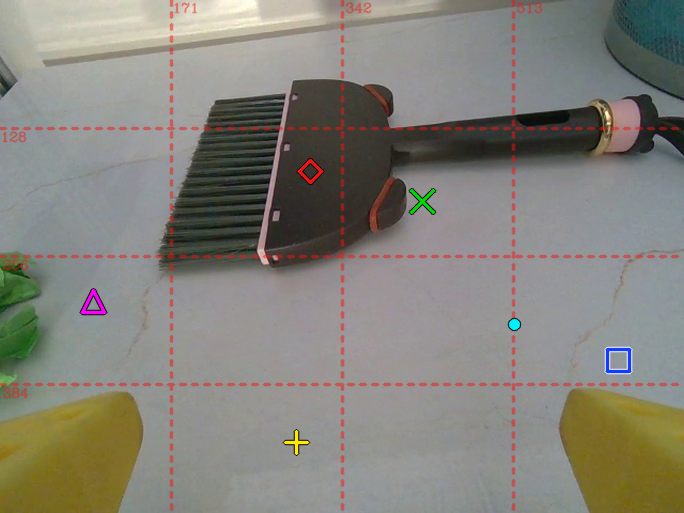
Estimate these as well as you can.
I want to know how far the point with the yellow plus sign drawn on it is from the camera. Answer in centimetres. That's 14.9 centimetres.
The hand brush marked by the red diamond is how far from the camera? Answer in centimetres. Maybe 21.9 centimetres.
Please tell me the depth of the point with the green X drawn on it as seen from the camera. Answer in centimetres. That's 22.4 centimetres.
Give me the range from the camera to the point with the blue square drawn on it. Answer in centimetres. I'd estimate 15.7 centimetres.
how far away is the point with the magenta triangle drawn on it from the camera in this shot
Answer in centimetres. Roughly 20.1 centimetres.
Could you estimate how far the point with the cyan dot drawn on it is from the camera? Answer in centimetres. It's roughly 17.1 centimetres from the lens.
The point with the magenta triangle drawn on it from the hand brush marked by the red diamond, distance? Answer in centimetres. Looks like 12.4 centimetres.
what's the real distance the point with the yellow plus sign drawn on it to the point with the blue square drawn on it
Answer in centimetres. roughly 12.4 centimetres
